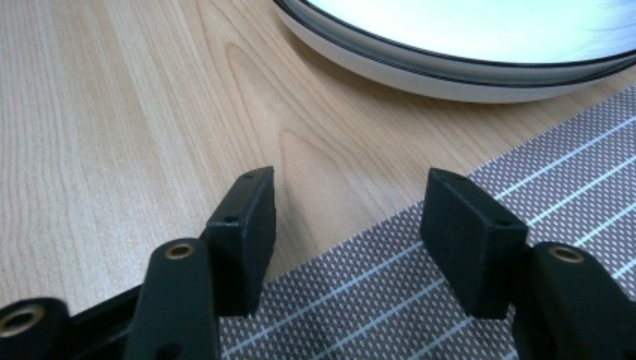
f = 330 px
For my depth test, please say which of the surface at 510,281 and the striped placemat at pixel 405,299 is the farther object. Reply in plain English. Probably the striped placemat at pixel 405,299.
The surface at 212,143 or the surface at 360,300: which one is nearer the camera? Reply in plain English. It looks like the surface at 360,300 is nearer.
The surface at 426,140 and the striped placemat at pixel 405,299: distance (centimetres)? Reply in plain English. Roughly 6.2 centimetres.
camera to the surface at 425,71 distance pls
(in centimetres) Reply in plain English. It's about 10.2 centimetres away.
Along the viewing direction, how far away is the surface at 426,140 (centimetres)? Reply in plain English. 12.8 centimetres from the camera.
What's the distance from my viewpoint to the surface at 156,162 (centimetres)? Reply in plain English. About 12.2 centimetres.
